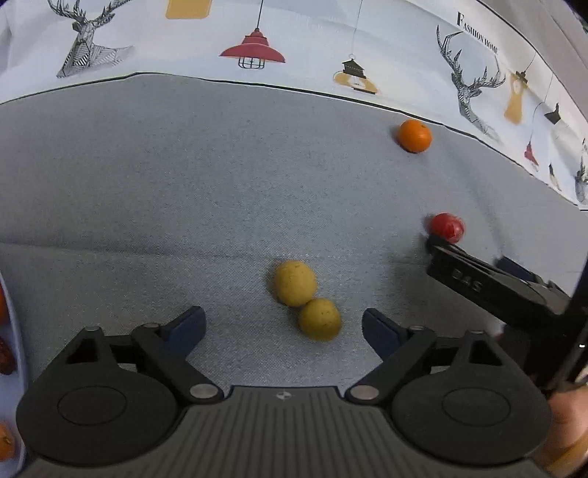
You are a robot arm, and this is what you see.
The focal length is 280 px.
How much greater is the camera distance to the spot at pixel column 483, row 107 than to the spot at pixel column 274, row 172?
Answer:
15.5 centimeters
what depth is the spot at pixel column 385, row 34 at
Answer:
29.6 centimeters
In this picture, how far from the camera is the spot at pixel column 458, row 298?
Answer:
19.8 centimeters
Of the two, the spot at pixel column 482, row 129 and the spot at pixel column 278, row 332, which one is farther back?
Answer:
the spot at pixel column 482, row 129
What's the range from the camera to the spot at pixel column 78, row 275?
Answer:
14.0 centimeters
Now find how far the spot at pixel column 78, row 275 is from the spot at pixel column 458, row 298.
Answer:
29.1 centimeters
How far off is the spot at pixel column 278, row 332 from the spot at pixel column 385, row 34?
Answer:
41.9 centimeters
